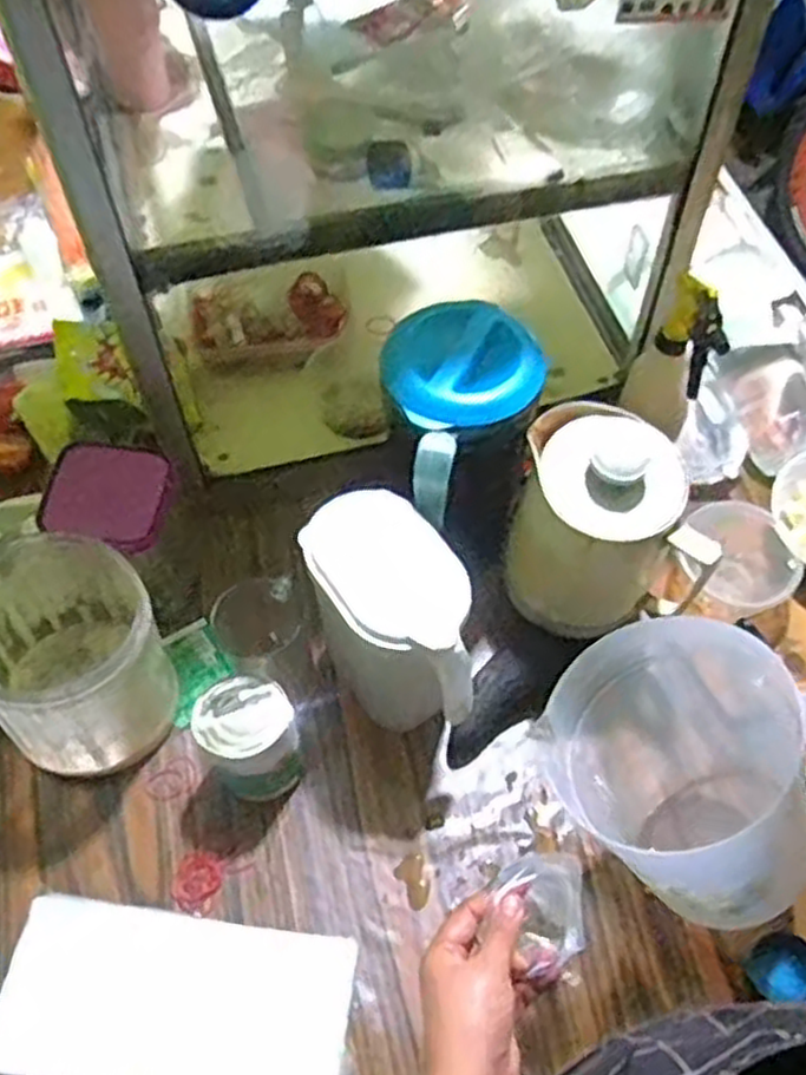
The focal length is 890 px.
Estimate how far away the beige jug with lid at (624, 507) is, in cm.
77.8
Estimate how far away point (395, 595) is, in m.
0.709
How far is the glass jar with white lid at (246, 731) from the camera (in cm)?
74.0
